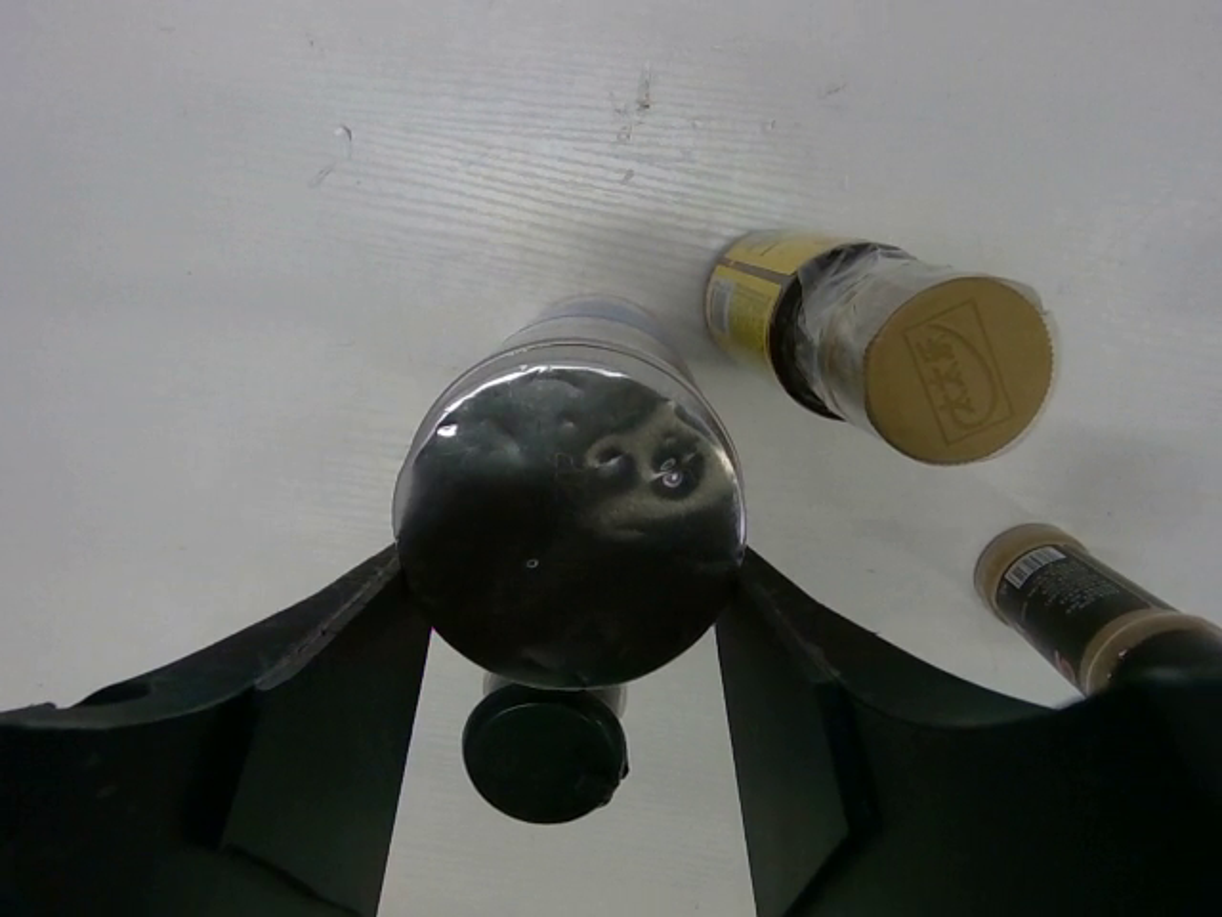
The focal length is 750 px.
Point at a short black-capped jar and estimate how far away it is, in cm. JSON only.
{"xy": [543, 751], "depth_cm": 17.9}
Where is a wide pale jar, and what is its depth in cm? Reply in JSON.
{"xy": [566, 514], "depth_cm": 11.6}
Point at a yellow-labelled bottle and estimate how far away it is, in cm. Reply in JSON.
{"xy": [898, 352], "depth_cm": 10.5}
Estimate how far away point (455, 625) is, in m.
0.122
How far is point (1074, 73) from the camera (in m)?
0.227
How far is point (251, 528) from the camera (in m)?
0.275
